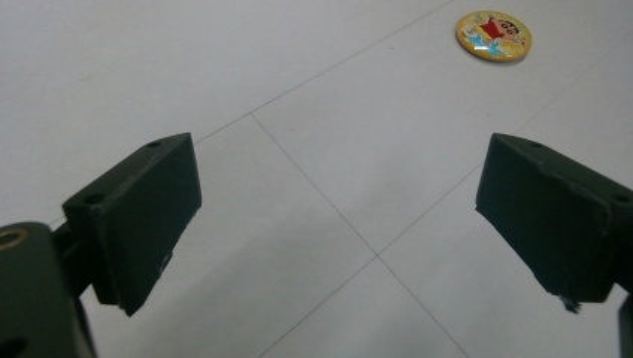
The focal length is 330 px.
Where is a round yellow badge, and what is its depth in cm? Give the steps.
Pixel: (493, 35)
Opposite edges: (457, 35), (530, 35)
Apparent span = 530 − 457 = 73 px
Real span ≈ 4.4 cm
Depth = focal length × real span ÷ apparent span = 330 × 4.4 ÷ 73 = 19.9 cm
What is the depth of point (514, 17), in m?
0.21
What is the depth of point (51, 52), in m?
0.18
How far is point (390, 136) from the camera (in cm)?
16.2
